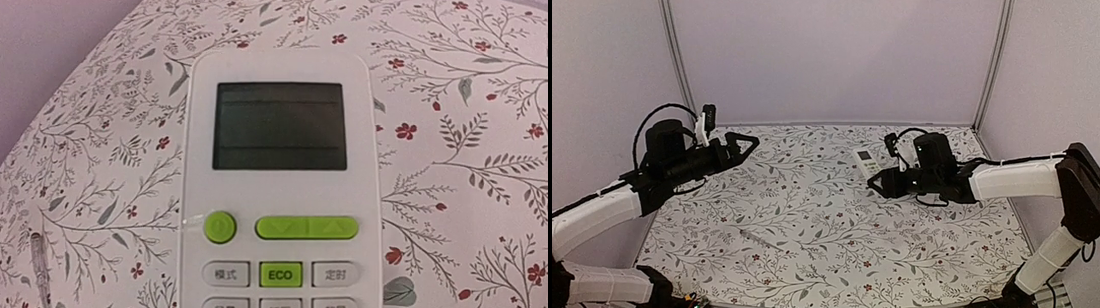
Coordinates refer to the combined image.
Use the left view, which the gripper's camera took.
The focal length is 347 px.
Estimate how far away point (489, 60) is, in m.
0.255
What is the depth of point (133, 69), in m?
0.454
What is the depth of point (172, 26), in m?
0.479
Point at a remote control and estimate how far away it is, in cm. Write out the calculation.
Pixel: (275, 209)
Edge pixels: (180, 246), (381, 246)
Span in the image = 381 - 180 = 201 px
Real span ≈ 5.2 cm
Depth = focal length × real span / span in the image = 347 × 5.2 / 201 = 9.0 cm
